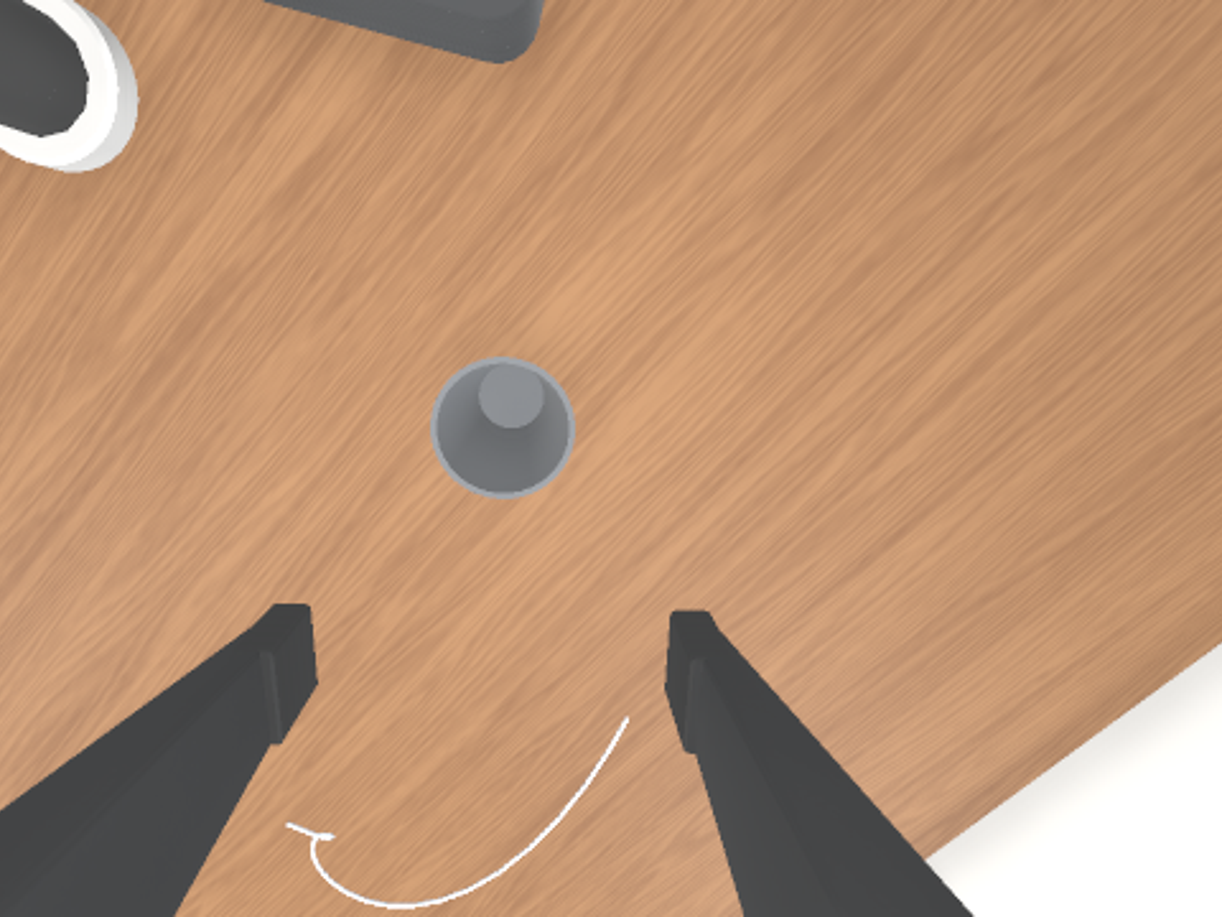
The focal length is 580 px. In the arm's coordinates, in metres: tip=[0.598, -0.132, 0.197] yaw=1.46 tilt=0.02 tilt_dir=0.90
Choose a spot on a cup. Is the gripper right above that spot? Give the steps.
Cup: pixel (502, 429)
Spot straight below the gripper: (521, 410)
Gap right in the image ≈ -0.012 m
Gap up in the image ≈ -0.012 m
Image right, in the arm's axes = (cos(yaw), sin(yaw)) = (cos(1.46), sin(1.46)) = (0.111, 0.994)
Image up, in the arm's axes = (-sin(yaw), cos(yaw)) = (-0.994, 0.111)
Move = gap right * image right + gap up * image up = -0.012 * (0.111, 0.994) + (-0.012) * (-0.994, 0.111) = (0.011, -0.013) m
New position = tip + move = (0.598, -0.132) + (0.011, -0.013) = (0.609, -0.145) m
Distance to move = sqrt(0.011^2 + (-0.013)^2) = 0.017 m
Lined up (within 0.02 m)? 0.017 < 0.02, so yes
